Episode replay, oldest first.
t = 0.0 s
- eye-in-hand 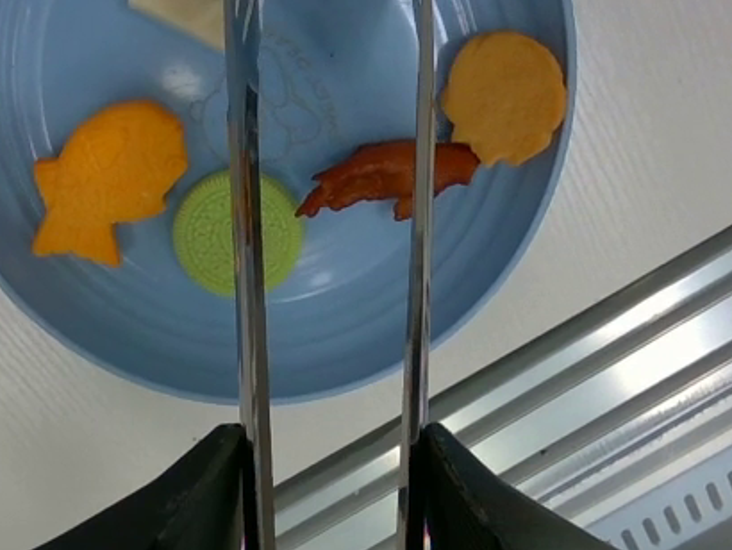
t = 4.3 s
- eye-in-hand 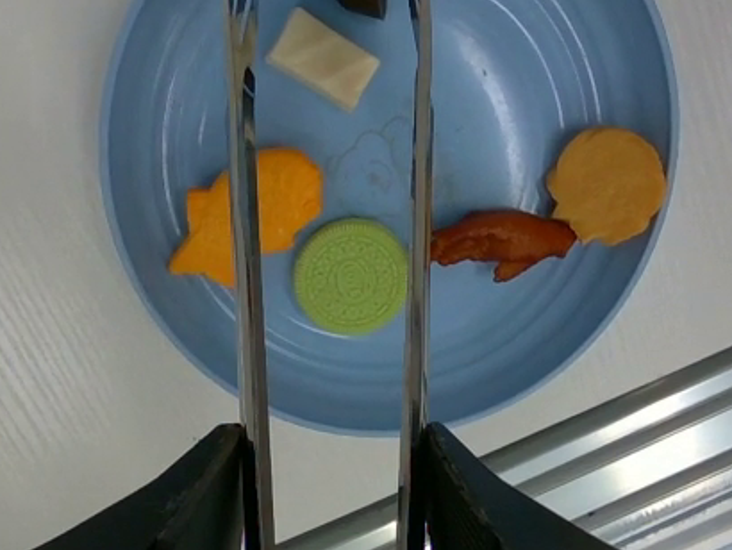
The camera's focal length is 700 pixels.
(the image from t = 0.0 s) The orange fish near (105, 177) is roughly 33 millimetres across.
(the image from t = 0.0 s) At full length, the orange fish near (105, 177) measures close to 64 millimetres.
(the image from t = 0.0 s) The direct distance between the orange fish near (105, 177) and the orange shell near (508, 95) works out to 131 millimetres.
